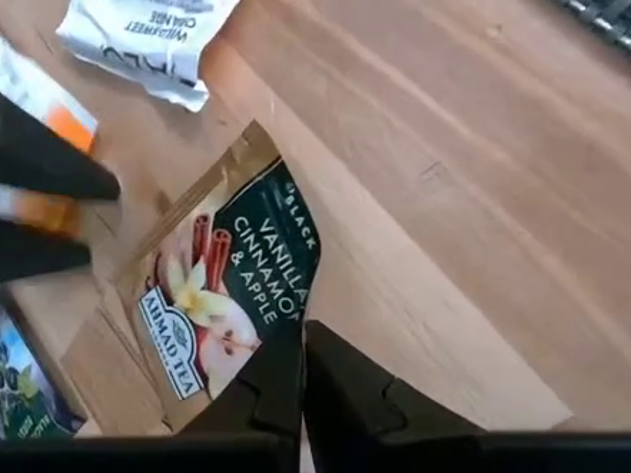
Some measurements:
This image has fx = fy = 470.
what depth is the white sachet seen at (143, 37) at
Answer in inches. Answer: 5.0 in
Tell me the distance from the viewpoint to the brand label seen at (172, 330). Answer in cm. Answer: 14.1 cm
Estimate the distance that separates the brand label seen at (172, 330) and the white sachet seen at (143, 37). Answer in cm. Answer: 8.4 cm
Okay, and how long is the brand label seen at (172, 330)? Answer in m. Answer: 0.034 m
